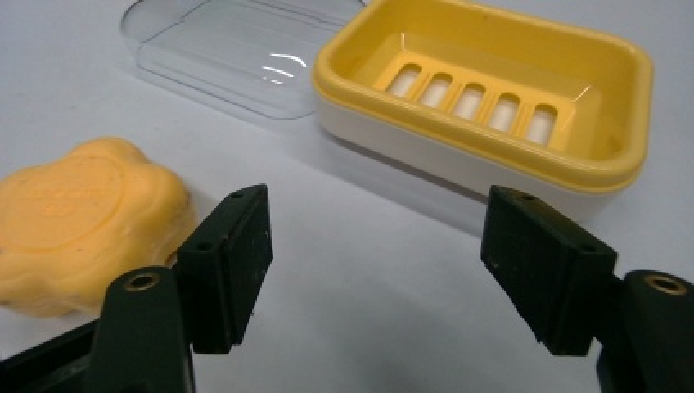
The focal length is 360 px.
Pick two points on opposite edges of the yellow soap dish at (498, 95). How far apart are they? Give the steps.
Physical size ≈ 12.7 cm
Edges: (321, 52), (645, 141)
Apparent size = √((645 - 321)² + (141 - 52)²) = 336 px
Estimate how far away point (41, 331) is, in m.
0.122
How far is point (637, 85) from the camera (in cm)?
14.3
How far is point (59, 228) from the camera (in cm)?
10.6
